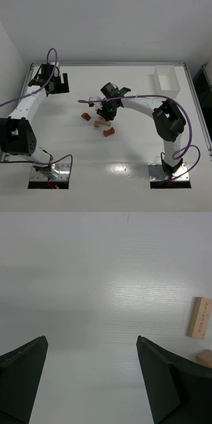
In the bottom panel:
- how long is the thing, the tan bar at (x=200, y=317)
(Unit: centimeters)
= 7.4
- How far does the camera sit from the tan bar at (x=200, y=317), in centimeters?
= 30.6
